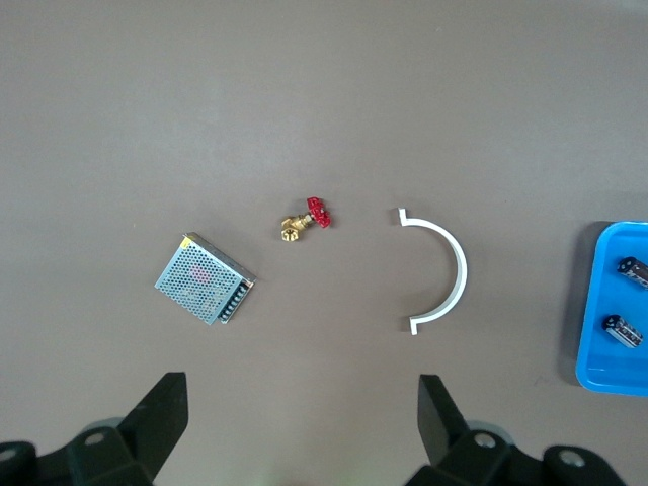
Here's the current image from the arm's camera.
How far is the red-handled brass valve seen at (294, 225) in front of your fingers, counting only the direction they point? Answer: 0.435 m.
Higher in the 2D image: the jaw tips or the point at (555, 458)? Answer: The jaw tips.
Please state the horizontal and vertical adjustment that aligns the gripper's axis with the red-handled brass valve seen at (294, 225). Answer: Left: 0.040 m / up: 0.058 m.
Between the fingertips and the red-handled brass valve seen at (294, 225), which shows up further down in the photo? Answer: The fingertips.
